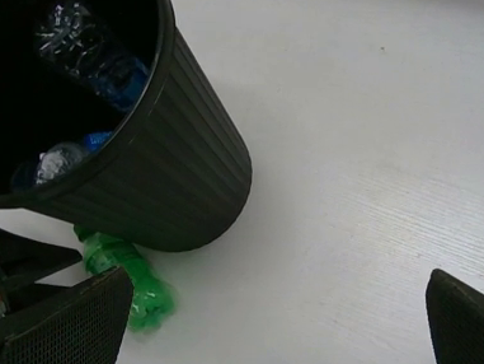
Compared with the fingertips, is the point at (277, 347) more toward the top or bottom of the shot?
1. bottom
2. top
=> 1
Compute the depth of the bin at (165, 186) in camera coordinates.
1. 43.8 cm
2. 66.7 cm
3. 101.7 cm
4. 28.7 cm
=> 1
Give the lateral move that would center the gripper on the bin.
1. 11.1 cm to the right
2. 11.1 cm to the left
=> 2
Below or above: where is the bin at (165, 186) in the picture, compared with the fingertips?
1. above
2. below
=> 1
